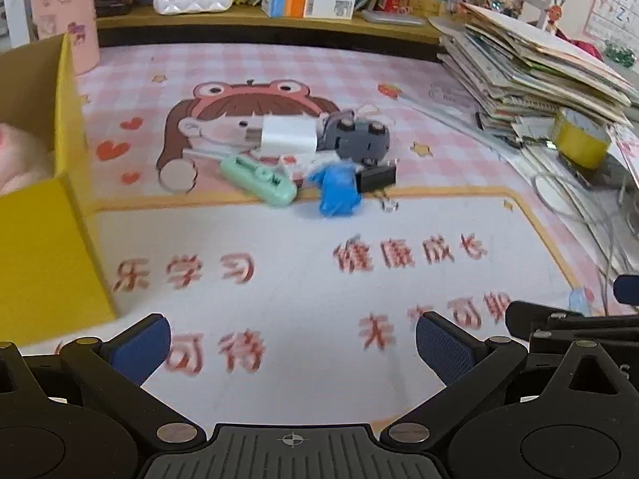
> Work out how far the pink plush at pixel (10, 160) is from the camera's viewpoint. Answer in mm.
Its depth is about 222 mm.
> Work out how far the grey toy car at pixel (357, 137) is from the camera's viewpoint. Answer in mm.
Its depth is about 364 mm.
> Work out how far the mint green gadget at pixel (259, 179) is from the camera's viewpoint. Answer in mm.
Its depth is about 326 mm.
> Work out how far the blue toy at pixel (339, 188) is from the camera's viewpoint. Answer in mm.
Its depth is about 319 mm.
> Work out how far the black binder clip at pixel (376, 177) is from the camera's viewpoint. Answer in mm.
Its depth is about 349 mm.
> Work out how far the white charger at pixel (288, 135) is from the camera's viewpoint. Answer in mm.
Its depth is about 359 mm.
